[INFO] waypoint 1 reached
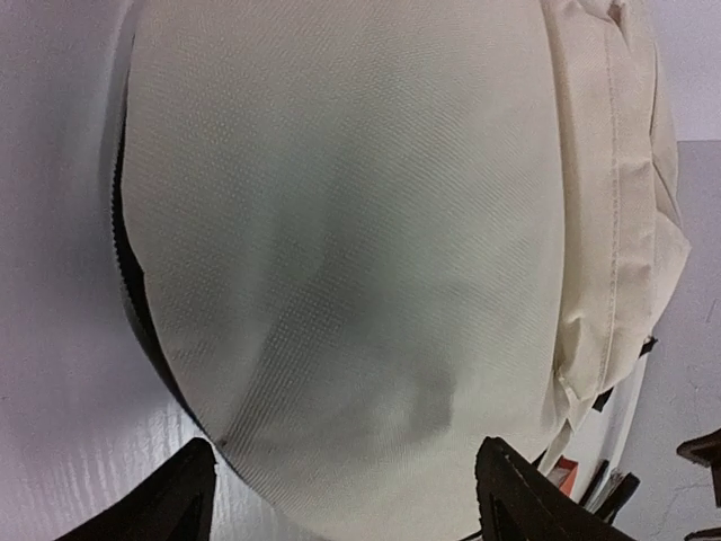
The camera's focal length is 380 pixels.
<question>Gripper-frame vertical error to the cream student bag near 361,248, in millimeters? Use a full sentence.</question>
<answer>On the wrist cam picture, the cream student bag near 361,248 is away from where the fingers aim, vertically, by 52 mm up.</answer>
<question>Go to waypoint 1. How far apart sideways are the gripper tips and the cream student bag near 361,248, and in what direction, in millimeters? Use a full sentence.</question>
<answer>Taken left-right from the claw, the cream student bag near 361,248 is located 2 mm right.</answer>
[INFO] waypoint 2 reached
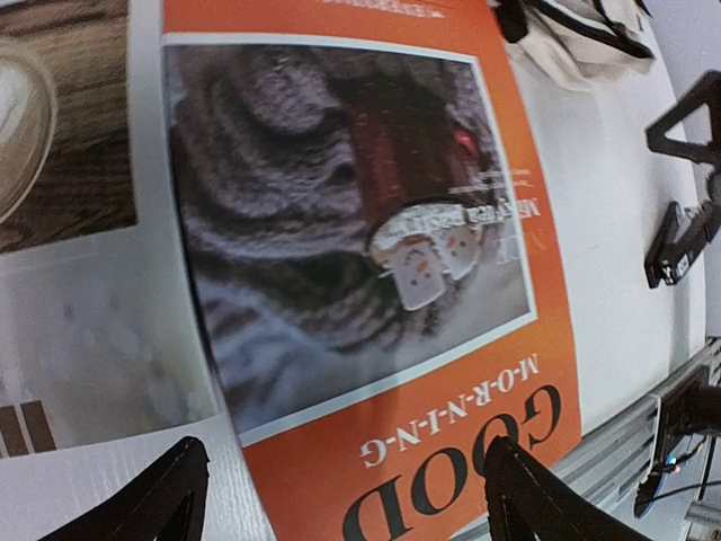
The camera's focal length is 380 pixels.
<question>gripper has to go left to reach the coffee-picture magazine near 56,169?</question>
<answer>yes</answer>
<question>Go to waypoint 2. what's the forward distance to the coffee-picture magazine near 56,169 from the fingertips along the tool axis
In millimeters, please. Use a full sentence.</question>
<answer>The forward offset of the coffee-picture magazine near 56,169 from the gripper's fingertips along the tool axis is 29 mm.</answer>
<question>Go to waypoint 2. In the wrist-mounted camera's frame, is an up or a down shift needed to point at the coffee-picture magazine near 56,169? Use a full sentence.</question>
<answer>In my own camera frame, to point at the coffee-picture magazine near 56,169 I have to go up.</answer>
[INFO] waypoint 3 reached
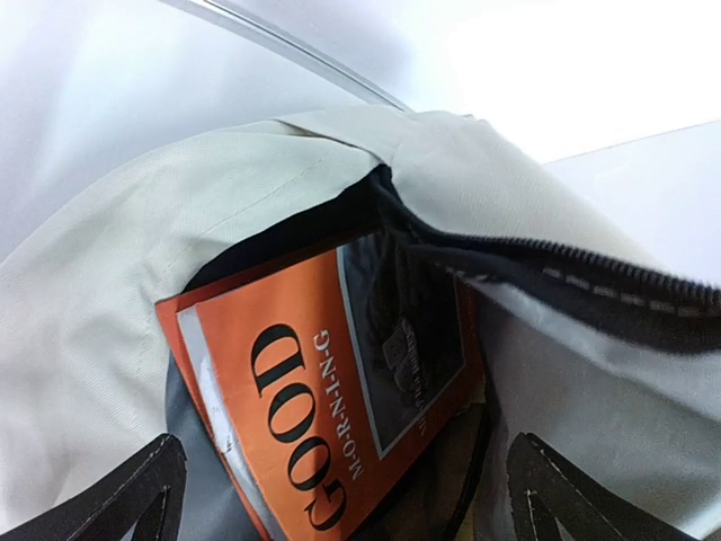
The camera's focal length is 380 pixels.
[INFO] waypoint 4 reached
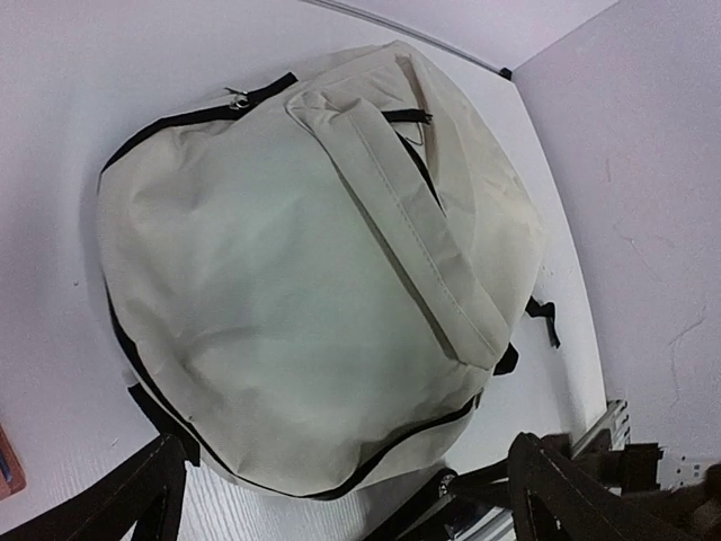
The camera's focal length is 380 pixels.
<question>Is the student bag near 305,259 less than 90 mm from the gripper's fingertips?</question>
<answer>no</answer>
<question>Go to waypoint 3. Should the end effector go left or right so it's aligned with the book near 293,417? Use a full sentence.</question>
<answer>Relative to the end effector, the book near 293,417 falls on the left.</answer>
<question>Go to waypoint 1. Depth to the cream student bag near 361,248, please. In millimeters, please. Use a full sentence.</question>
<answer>Seen from the camera, the cream student bag near 361,248 lies at a depth of 89 mm.</answer>
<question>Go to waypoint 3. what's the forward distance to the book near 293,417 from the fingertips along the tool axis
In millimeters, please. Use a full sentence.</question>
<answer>Along where the gripper points, the separation between its tips and the book near 293,417 is 58 mm.</answer>
